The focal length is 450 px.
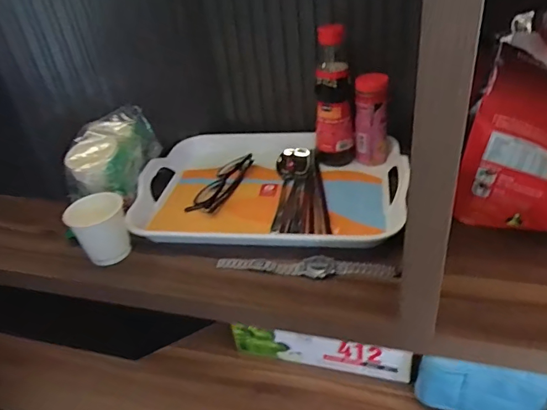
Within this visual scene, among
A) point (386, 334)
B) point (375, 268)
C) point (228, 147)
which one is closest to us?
point (386, 334)

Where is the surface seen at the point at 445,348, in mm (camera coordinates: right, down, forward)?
(167, 140, 434)

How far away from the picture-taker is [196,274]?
50.1 cm

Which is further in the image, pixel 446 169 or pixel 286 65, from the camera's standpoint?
pixel 286 65

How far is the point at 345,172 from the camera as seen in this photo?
0.691 m

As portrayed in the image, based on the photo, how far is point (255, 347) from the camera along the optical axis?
0.884 meters

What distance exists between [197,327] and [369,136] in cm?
57.6

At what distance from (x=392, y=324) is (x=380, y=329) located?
1.3 cm

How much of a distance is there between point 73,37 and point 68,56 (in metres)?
0.025

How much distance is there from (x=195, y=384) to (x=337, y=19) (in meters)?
0.736

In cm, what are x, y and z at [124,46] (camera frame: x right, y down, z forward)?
(-22.4, -23.8, 66.6)

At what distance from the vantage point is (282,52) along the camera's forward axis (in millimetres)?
654

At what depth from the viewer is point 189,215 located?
59.6cm

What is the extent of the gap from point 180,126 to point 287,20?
0.738 ft

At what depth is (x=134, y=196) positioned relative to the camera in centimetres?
58.1

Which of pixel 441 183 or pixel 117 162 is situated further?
pixel 117 162

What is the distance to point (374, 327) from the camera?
1.487 ft

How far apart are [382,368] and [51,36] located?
29.22 inches

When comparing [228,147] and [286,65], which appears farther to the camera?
[228,147]

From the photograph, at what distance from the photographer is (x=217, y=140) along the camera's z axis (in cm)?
77.7

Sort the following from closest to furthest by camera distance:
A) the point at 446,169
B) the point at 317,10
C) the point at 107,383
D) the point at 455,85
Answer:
the point at 455,85
the point at 446,169
the point at 317,10
the point at 107,383

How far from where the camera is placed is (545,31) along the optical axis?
0.426m

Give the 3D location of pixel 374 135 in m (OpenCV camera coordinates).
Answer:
(0.140, -0.097, 0.619)
